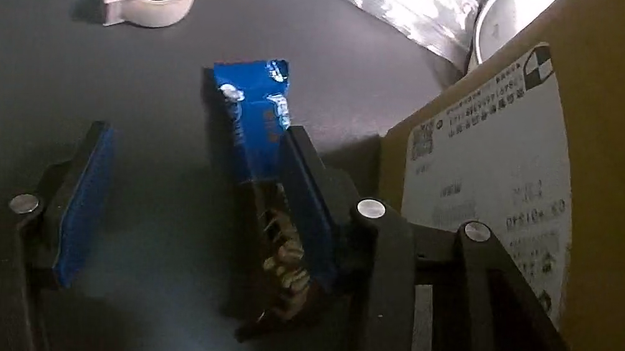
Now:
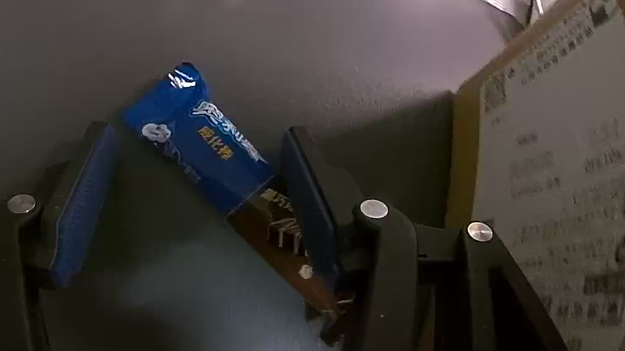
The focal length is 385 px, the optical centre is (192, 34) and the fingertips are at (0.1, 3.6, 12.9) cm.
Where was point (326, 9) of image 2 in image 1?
[261, 48]
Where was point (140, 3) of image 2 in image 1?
[75, 32]
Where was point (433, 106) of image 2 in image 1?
[361, 149]
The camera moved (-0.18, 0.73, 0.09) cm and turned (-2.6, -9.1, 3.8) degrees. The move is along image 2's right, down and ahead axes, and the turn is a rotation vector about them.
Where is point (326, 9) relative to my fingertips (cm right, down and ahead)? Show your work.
In image 1: (261, 48)
Lens distortion: too large to triangulate
Depth by eye ≈ 16.8 cm
Right of the camera ≈ 6.1 cm
Down from the camera ≈ -1.2 cm
From the fingertips = (right, down, depth) - fingertips = (6.1, -1.2, 16.8) - (0.1, 3.6, 12.9) = (6.0, -4.8, 3.9) cm
Is that point where the fingertips would close? no
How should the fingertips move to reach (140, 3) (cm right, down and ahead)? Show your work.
In image 1: (75, 32)
Lens distortion: small
Corrected for the turn = (75, 32) rotated by (2.6, 9.1, -3.8) degrees = (139, 20)
Shift in y = 20 - 3 = 17 px
Pixels from centre = 20 - 34 = -14 px
Depth = (focal length * move down - pixels from centre * move ahead) / shift = (385 * 0.73 - (-14) * 0.09) / 17 = (281.05 - (-1.26)) / 17 = 282.31 / 17 = 16.6 cm
Right of the camera = (x - centre x) * depth / focal length = (140 - 192) * 16.6 / 385 = -2.2 cm
Down from the camera = (y - centre y) * depth / focal length = (3 - 34) * 16.6 / 385 = -1.3 cm
From the fingertips = (right, down, depth) - fingertips = (-2.2, -1.3, 16.6) - (0.1, 3.6, 12.9) = (-2.3, -4.9, 3.7) cm
Is that point where the fingertips would close? no
